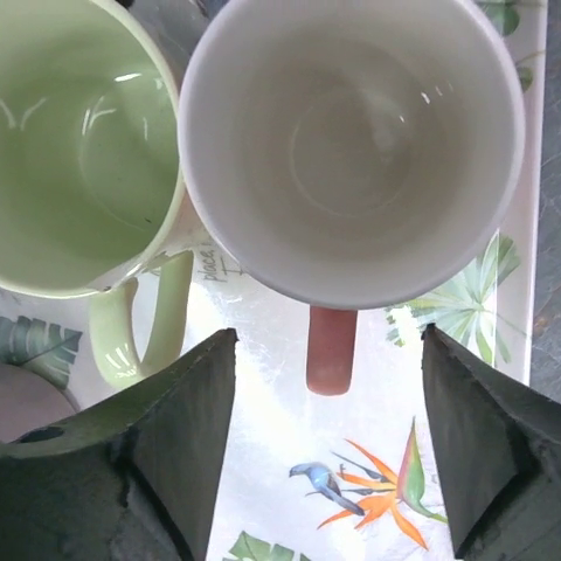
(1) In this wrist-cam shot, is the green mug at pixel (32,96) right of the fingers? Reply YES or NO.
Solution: NO
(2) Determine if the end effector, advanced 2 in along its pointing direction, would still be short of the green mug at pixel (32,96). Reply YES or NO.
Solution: YES
